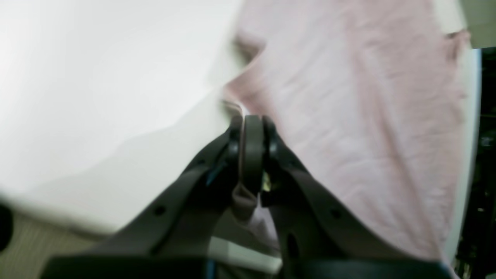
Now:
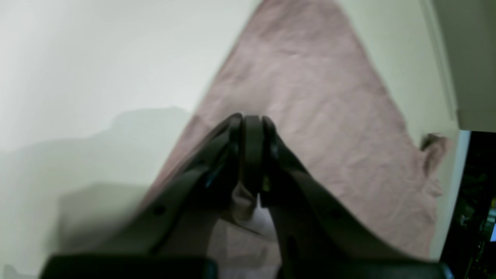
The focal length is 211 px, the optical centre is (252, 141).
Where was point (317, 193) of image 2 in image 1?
on the gripper
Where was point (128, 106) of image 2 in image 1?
out of view
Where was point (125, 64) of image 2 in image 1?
out of view
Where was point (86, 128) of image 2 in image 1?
out of view
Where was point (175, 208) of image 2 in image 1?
on the gripper
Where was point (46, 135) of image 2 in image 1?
out of view
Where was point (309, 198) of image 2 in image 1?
on the gripper
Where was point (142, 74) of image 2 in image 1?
out of view
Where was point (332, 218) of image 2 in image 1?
on the gripper
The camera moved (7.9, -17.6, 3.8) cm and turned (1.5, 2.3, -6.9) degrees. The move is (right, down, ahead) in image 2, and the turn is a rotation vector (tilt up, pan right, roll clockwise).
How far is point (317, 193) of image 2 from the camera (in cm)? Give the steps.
Same point in image 1: it moves with the camera, so can't triangulate
Estimated depth ≈ 7.0 cm
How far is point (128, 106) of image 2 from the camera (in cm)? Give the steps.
Same point in image 1: out of view, so can't triangulate
Estimated depth ≈ 15.3 cm
